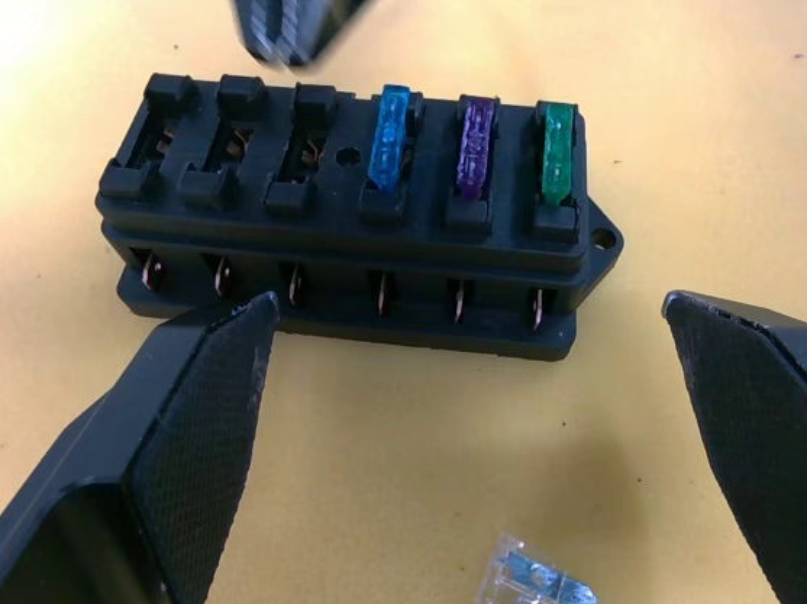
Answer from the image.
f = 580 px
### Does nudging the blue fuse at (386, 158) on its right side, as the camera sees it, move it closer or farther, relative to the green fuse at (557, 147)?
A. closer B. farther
B

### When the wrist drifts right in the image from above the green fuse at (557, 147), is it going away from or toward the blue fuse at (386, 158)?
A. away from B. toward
A

